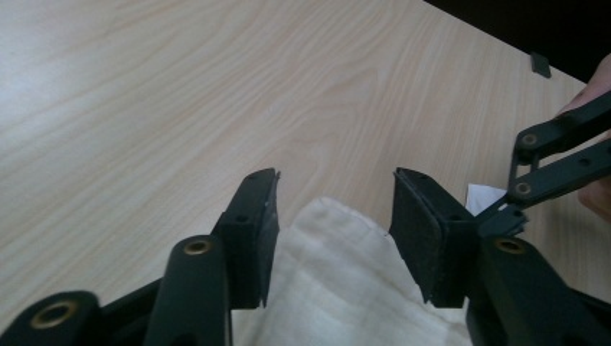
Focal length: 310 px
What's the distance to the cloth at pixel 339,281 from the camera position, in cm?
Roughly 15.4 centimeters from the viewpoint.
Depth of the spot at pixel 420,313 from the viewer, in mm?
Somewhere near 154 millimeters.
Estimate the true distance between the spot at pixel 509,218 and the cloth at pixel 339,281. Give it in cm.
8.1 centimeters
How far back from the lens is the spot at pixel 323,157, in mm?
Around 198 millimeters.
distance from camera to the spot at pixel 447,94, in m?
Close to 0.276 meters.
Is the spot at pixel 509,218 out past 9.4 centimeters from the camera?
yes
